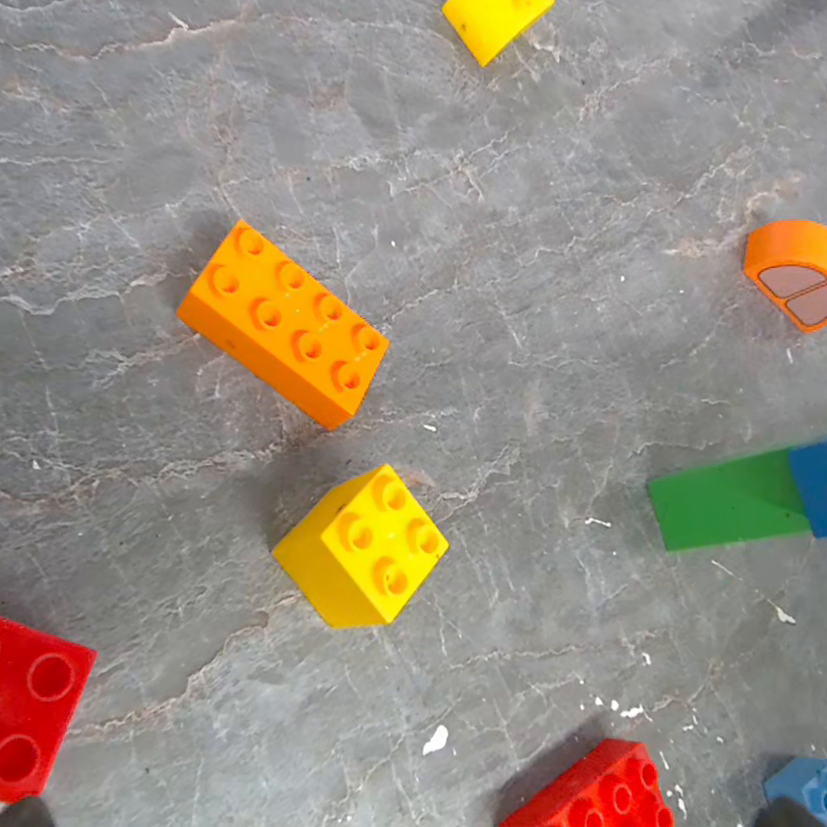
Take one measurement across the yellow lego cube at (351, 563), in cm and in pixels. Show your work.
Real size ≈ 4.4 cm
Opposite edges: (307, 597), (422, 510)
Apparent size = √((422 - 307)² + (597 - 510)²) = 144 px
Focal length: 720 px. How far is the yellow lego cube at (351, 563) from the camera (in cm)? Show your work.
Depth = focal length × real size / apparent size = 720 × 4.4 / 144 = 22.0 cm
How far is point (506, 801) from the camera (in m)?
0.253
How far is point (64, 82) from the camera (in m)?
0.230
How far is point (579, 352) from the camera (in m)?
0.331
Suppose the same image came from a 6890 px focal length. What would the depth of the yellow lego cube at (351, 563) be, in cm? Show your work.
Depth = focal length × real size / apparent size = 6890 × 4.4 / 144 = 210.5 cm
